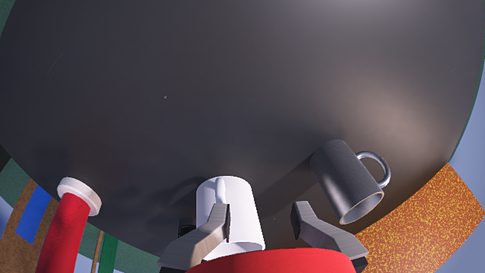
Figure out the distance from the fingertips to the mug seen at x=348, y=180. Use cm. 12.9
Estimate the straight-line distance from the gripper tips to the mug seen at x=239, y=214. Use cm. 9.1
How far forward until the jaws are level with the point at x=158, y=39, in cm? 6.0
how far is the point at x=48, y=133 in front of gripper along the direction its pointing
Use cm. 4.8
